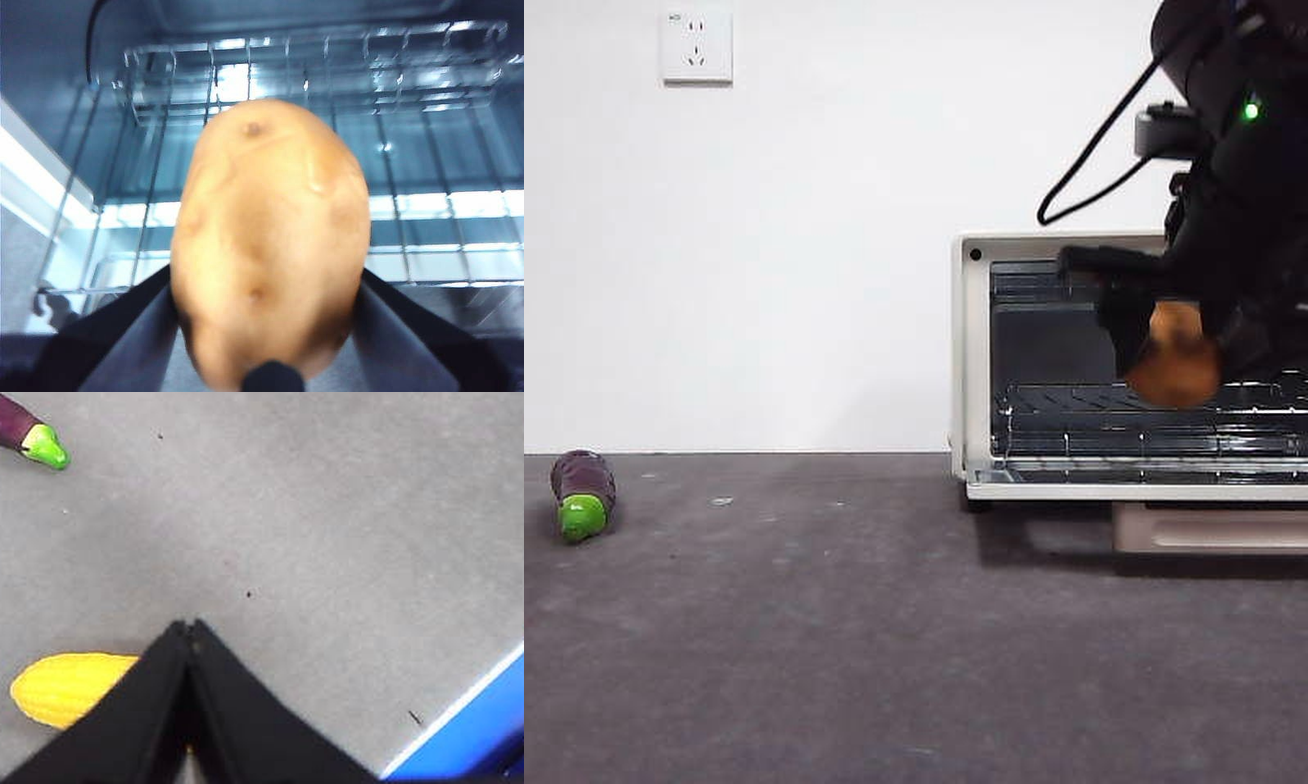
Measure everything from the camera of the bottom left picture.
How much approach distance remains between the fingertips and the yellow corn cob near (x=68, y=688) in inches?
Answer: 8.8 inches.
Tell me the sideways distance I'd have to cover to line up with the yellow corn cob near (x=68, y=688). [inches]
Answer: Left: 2.6 inches.
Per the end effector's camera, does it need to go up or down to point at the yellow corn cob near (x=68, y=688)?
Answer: Down.
